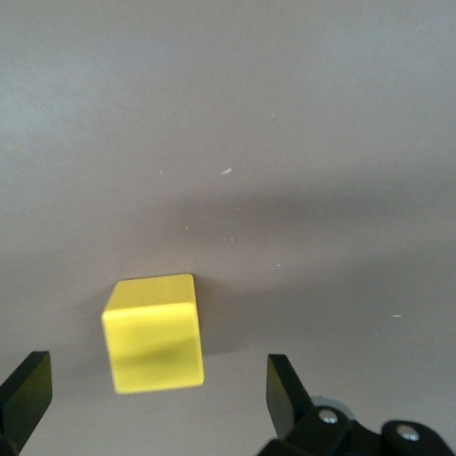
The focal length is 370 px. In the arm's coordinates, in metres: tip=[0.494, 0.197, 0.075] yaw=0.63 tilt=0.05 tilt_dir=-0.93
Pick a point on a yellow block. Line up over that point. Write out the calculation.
Yellow block: at (155, 332)
Where the gripper would land: (164, 338)
Offset right in the image ≈ -0.005 m
Offset up in the image ≈ 0.004 m
Image right, in the arm's axes = (cos(yaw), sin(yaw)) = (cos(0.63), sin(0.63)) = (0.808, 0.589)
Image up, in the arm's axes = (-sin(yaw), cos(yaw)) = (-0.589, 0.808)
Move = offset right × image right + offset up × image up = -0.005 × (0.808, 0.589) + 0.004 × (-0.589, 0.808) = (-0.006, 0.000) m
Goal = tip + move = (0.494, 0.197) + (-0.006, 0.000) = (0.488, 0.197) m
Distance to move = √((-0.006)² + 0.000²) = 0.006 m
Already lined up (within 0.02 m)? 0.006 < 0.02, so yes
